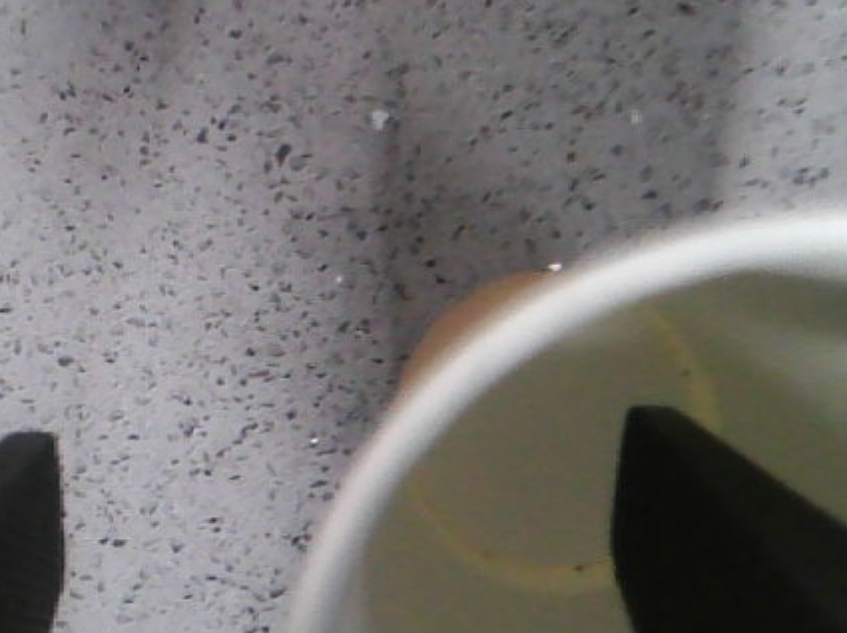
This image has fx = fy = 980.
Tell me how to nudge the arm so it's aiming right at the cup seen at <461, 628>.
Right 1.0 in / down 2.8 in
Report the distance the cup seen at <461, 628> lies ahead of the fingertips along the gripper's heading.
About 2.1 in
